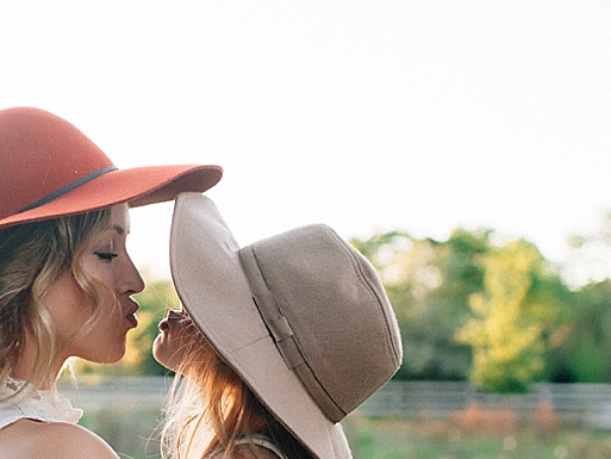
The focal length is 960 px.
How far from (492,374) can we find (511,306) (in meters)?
2.32

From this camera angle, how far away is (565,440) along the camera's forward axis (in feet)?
61.4

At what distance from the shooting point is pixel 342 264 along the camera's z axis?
1.63m

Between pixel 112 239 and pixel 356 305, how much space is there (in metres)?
0.42

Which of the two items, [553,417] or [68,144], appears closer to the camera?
[68,144]

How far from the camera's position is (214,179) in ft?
5.39

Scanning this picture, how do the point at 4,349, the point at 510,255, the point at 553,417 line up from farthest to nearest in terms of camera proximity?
the point at 510,255 > the point at 553,417 > the point at 4,349

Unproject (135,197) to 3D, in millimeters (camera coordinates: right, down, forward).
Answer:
(-264, -51, 1473)

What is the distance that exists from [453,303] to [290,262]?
33.6m

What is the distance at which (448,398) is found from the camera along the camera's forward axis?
33.1 metres

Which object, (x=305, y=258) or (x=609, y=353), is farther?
(x=609, y=353)

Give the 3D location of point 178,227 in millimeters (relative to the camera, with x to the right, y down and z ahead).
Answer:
(-203, -4, 1523)

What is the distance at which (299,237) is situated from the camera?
166 centimetres

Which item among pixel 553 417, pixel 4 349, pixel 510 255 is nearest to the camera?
pixel 4 349

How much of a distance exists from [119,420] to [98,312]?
12822 millimetres

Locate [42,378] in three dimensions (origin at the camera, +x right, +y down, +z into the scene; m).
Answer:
(-0.42, 0.23, 1.47)

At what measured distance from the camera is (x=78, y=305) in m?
1.53

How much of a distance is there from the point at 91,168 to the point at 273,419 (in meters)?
0.53

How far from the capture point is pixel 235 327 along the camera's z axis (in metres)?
1.54

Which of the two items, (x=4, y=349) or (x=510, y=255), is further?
(x=510, y=255)

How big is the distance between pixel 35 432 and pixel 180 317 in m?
0.45

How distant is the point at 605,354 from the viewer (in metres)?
35.8

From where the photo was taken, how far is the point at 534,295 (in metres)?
32.0
